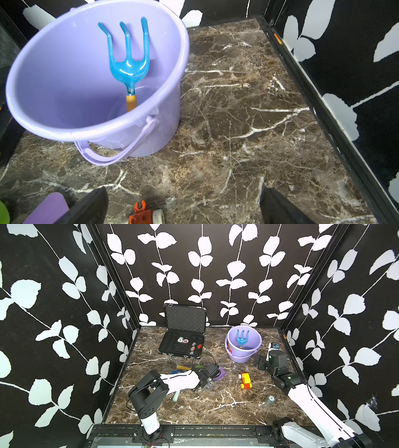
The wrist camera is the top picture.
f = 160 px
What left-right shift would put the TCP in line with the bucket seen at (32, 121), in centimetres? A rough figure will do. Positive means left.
+14
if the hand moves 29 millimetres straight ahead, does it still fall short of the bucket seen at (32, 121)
yep
